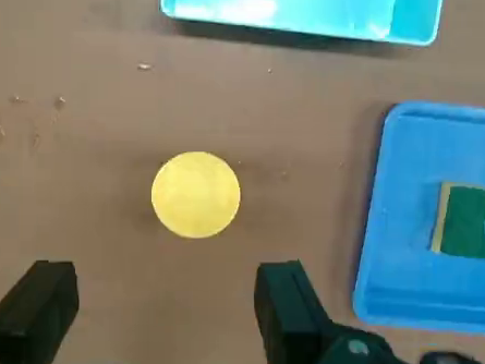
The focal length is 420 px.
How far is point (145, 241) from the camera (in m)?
0.627
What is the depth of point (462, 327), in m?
0.633
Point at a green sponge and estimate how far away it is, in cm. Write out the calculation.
Pixel: (465, 207)
Edge pixels: (458, 255), (469, 185)
Size in pixels = sqrt((469 - 458)^2 + (255 - 185)^2) = 71 px
Real size ≈ 10.7 cm
Distance from the camera = focal length * real size / size in pixels = 420 * 10.7 / 71 = 63.3 cm
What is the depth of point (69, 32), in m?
0.579
